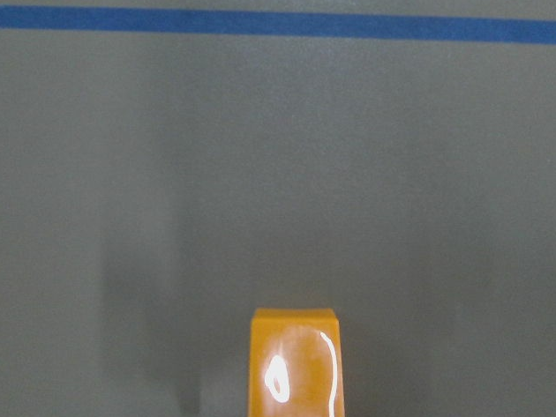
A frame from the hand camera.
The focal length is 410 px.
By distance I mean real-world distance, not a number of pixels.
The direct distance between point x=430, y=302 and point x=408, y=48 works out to 10.4 cm.
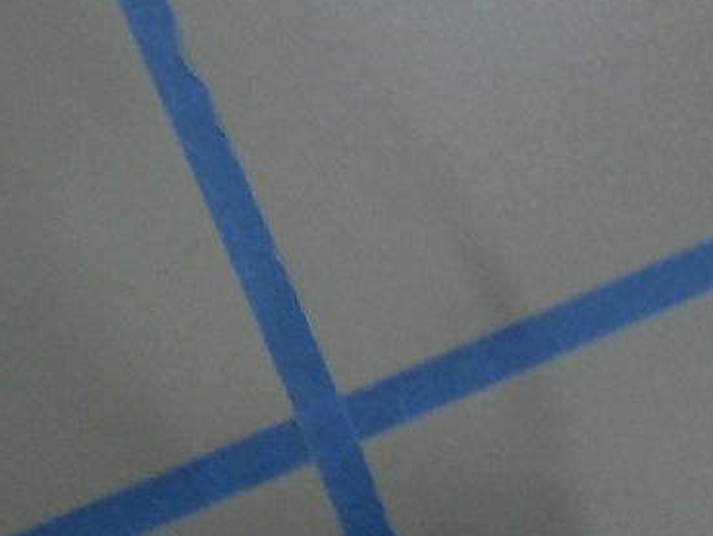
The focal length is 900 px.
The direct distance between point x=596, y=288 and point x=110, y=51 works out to 11.7 cm.
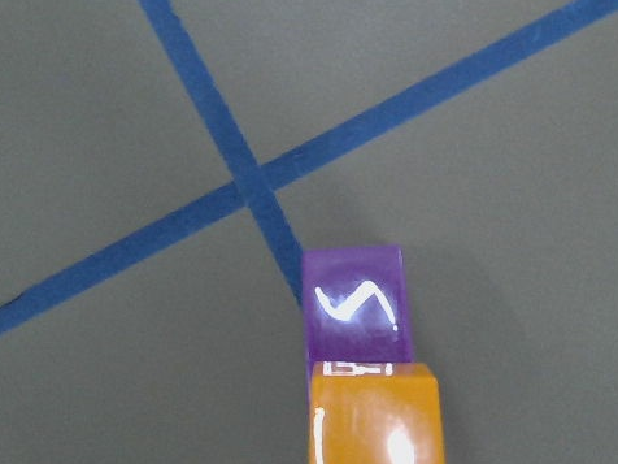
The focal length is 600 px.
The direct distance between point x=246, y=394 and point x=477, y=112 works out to 12.5 cm.
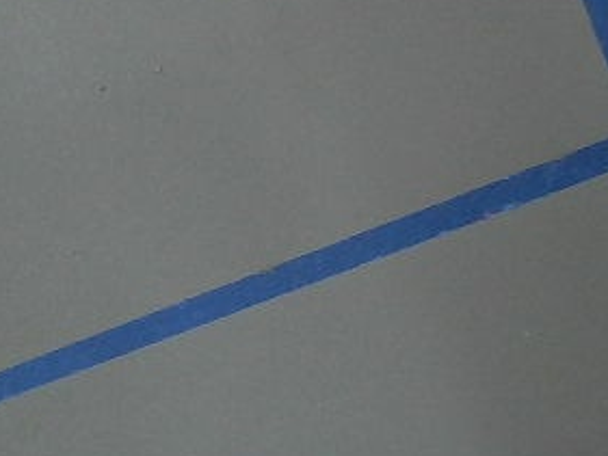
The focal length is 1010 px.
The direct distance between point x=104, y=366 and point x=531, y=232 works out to 15.6 cm.
